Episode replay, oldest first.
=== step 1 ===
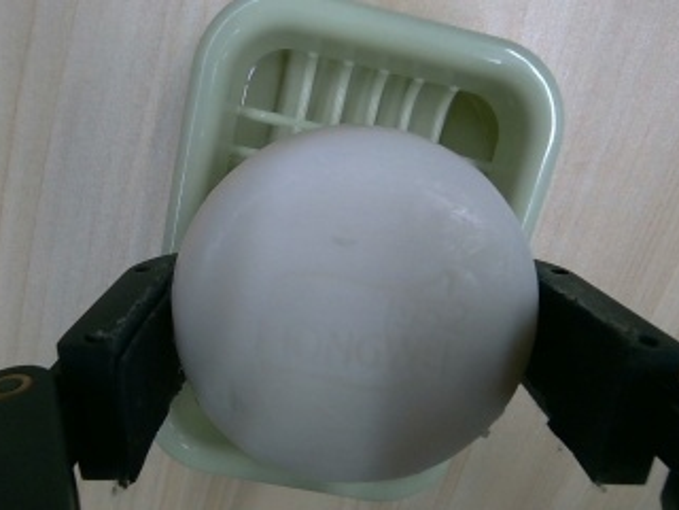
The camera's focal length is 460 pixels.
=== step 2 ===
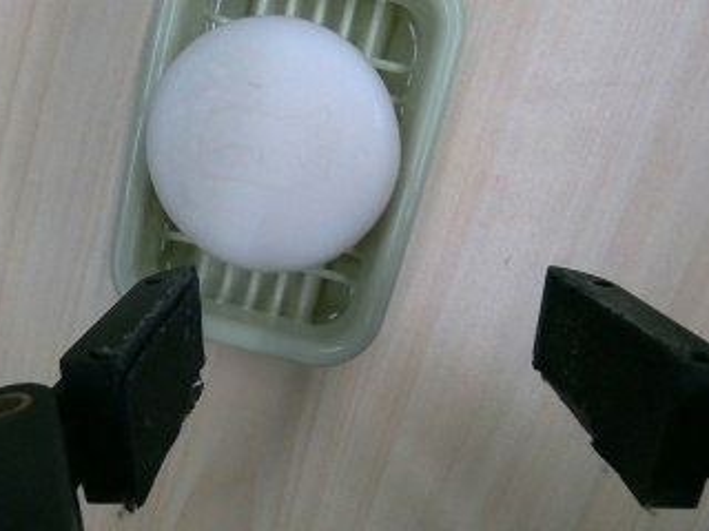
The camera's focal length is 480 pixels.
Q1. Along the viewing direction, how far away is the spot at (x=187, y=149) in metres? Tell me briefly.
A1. The camera is 0.115 m from the spot at (x=187, y=149).

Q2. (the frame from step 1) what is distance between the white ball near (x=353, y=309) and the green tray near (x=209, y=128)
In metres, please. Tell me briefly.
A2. About 0.057 m apart.

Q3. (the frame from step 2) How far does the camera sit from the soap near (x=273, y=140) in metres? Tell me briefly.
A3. Its depth is about 0.116 m.

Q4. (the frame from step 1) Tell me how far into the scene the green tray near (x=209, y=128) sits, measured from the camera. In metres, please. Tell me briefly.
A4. 0.102 m from the camera.

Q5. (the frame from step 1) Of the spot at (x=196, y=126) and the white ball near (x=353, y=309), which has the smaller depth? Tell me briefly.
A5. The white ball near (x=353, y=309) is closer to the camera.

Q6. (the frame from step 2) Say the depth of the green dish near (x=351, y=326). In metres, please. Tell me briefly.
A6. Its depth is about 0.147 m.

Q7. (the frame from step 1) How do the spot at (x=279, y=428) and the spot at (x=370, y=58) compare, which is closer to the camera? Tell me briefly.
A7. That's the spot at (x=279, y=428).

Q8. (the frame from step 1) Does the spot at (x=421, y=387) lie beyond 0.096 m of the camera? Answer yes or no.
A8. no

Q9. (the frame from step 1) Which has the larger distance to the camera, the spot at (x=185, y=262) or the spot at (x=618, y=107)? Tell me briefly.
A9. That's the spot at (x=618, y=107).

